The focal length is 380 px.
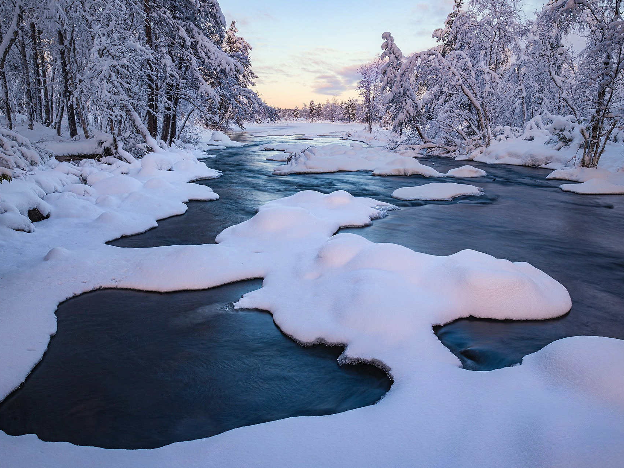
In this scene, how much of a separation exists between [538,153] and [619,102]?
327 centimetres

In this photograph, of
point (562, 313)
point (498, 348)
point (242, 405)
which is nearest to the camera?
point (242, 405)

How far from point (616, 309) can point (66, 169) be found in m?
11.4

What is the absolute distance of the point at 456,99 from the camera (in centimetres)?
2008

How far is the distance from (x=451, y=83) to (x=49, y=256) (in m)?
17.8

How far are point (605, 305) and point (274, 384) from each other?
4.14 meters

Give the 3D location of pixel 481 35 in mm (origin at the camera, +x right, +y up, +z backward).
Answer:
(9480, 11127, -21394)

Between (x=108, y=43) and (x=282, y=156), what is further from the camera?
(x=282, y=156)

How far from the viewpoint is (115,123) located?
39.5ft

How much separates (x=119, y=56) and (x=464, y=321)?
13.1 meters

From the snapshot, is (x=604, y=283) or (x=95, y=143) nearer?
(x=604, y=283)

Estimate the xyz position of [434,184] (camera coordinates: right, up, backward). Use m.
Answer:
(3.65, 1.48, -11.35)

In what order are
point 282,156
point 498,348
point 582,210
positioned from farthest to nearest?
point 282,156 > point 582,210 > point 498,348

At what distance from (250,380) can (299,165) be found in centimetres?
1286

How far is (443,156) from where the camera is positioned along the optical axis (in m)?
21.3

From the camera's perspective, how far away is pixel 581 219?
28.9 feet

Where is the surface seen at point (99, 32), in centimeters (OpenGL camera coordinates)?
(-665, 628, -1148)

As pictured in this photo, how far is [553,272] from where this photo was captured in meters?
5.61

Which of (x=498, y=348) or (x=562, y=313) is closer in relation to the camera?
(x=498, y=348)

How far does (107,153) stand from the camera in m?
12.2

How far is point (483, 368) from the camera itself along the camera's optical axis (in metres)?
3.28

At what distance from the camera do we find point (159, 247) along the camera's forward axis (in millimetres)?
5501

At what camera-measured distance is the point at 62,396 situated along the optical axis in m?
2.83
